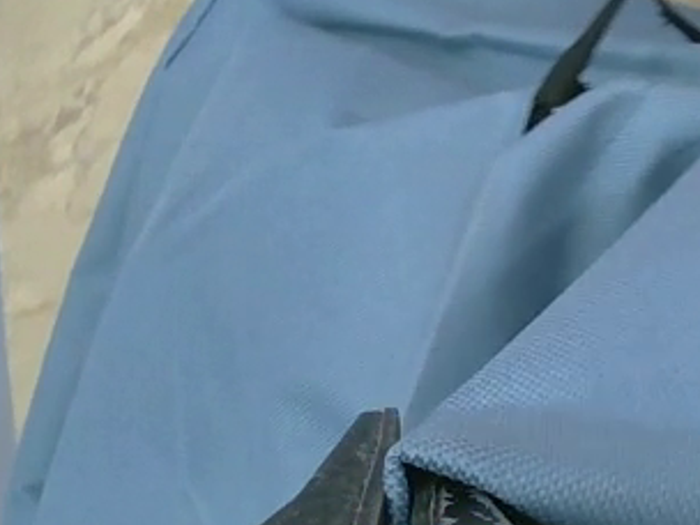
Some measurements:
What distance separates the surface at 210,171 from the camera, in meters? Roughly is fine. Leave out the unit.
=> 0.39
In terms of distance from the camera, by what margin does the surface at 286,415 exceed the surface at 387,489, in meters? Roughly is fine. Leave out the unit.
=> 0.21
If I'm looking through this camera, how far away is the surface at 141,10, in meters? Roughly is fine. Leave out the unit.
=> 0.52
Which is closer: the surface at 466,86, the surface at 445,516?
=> surface at 445,516
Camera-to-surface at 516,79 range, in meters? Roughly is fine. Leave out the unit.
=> 0.35
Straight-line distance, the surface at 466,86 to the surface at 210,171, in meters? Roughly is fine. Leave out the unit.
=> 0.11
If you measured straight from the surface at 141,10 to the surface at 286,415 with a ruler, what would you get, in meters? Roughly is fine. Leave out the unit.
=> 0.27
